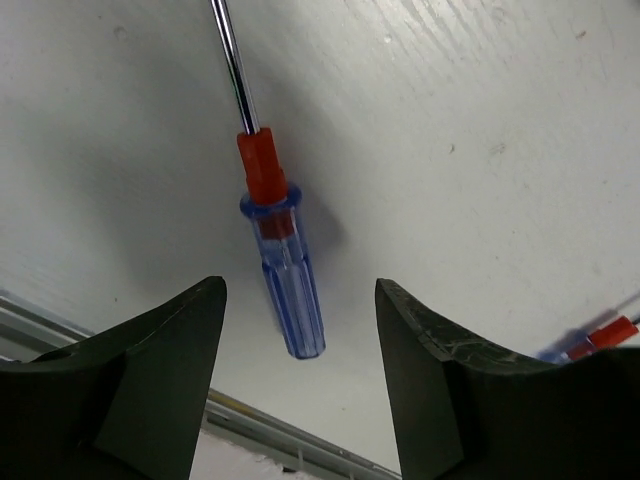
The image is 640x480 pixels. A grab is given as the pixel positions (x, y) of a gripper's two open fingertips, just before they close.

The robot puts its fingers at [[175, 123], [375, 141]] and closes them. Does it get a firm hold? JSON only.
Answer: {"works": false, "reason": "off_balance"}

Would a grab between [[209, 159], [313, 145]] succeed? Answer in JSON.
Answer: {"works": false, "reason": "off_balance"}

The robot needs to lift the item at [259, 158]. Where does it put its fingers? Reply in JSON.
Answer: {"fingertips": [[237, 260], [332, 241]]}

